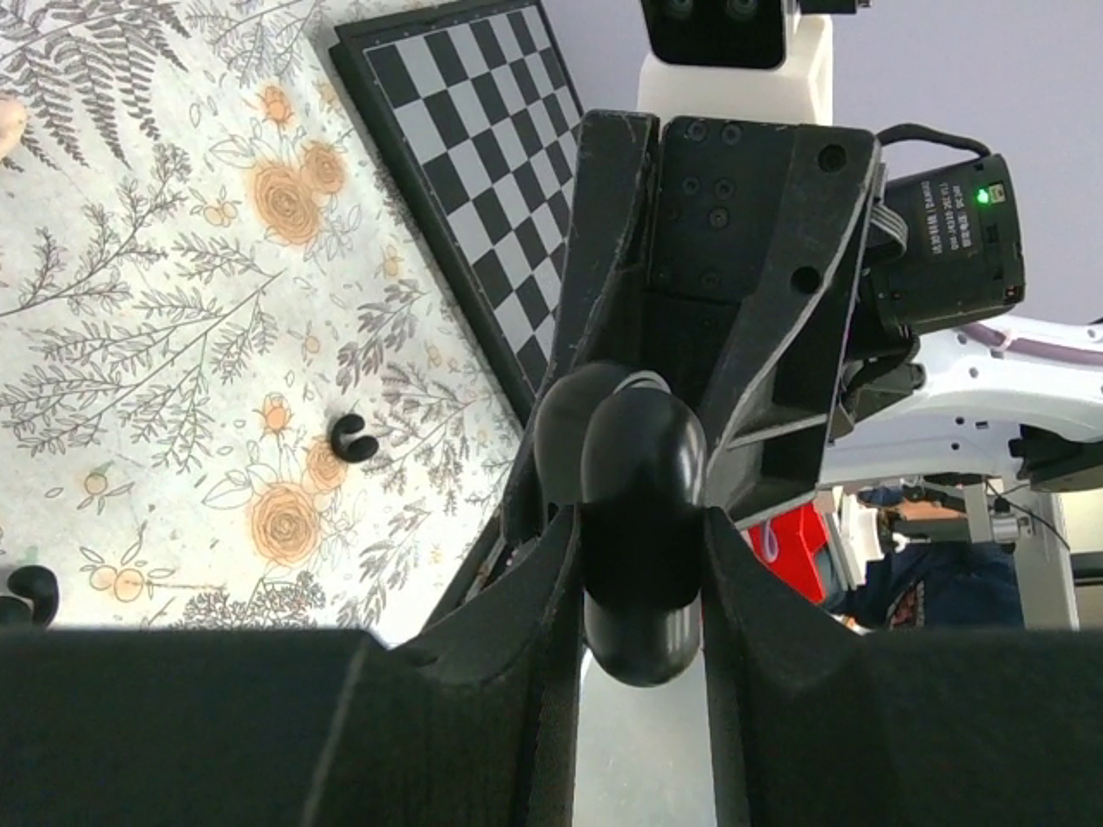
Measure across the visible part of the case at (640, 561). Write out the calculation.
True span: about 5.8 cm
Edge pixels: (638, 686), (643, 386)
Span in pixels = sqrt((643 - 638)^2 + (686 - 386)^2) = 300 px
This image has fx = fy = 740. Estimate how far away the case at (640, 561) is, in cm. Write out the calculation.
Depth = focal length * true span / span in pixels = 740 * 5.8 / 300 = 14.3 cm
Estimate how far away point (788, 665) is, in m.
0.069
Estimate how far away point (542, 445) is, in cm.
15.3
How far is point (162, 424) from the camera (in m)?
0.315
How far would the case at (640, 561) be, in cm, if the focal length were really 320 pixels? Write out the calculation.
Depth = focal length * true span / span in pixels = 320 * 5.8 / 300 = 6.2 cm
